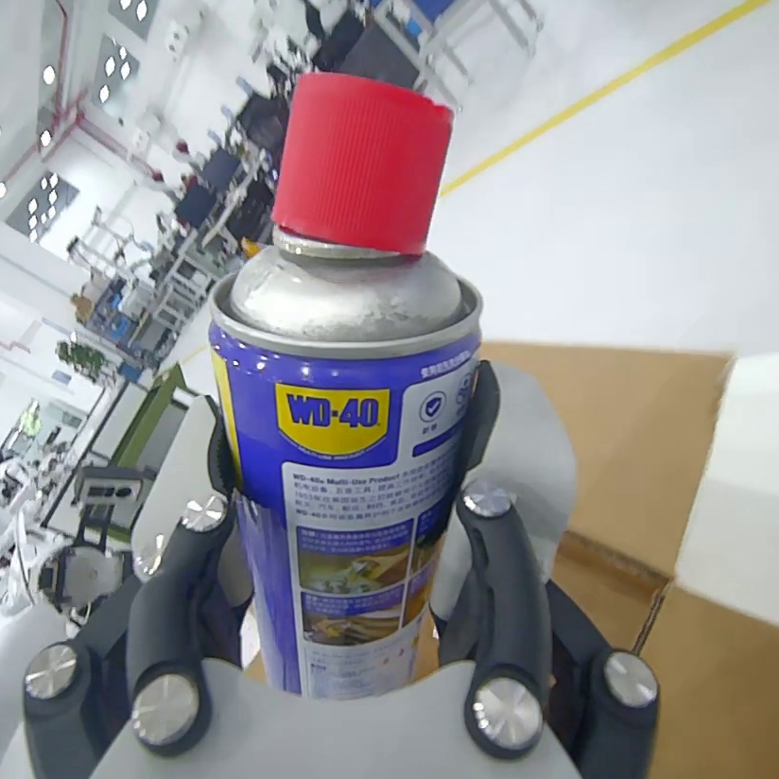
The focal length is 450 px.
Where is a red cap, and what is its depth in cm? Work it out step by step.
Pixel: (361, 166)
Endpoints: (348, 243), (378, 82)
Size in pixels = sqrt((378 - 348)^2 + (243 - 82)^2) = 164 px
Physical size: about 2.7 cm
Depth = focal length * physical size / size in pixels = 450 * 2.7 / 164 = 7.4 cm
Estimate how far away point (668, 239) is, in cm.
127.8
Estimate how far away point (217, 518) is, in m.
0.086
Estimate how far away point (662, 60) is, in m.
1.688
